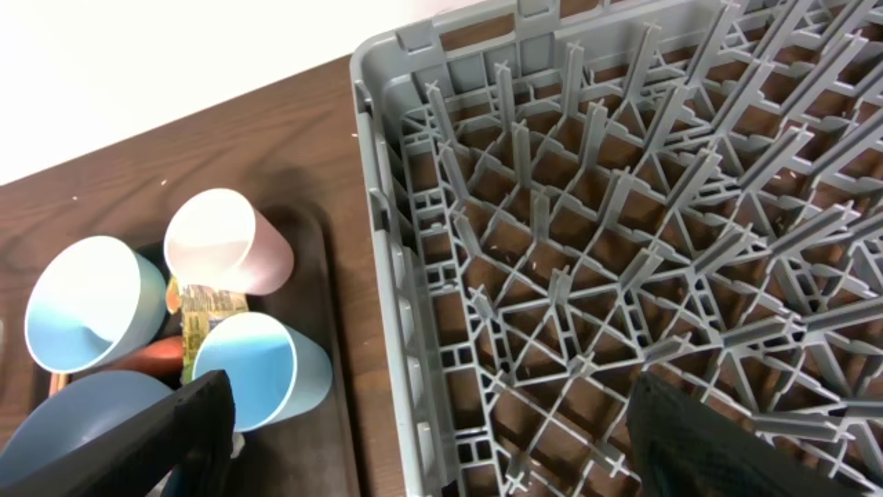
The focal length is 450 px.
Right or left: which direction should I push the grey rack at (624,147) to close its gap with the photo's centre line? Left.
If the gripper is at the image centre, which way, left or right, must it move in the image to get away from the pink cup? Right.
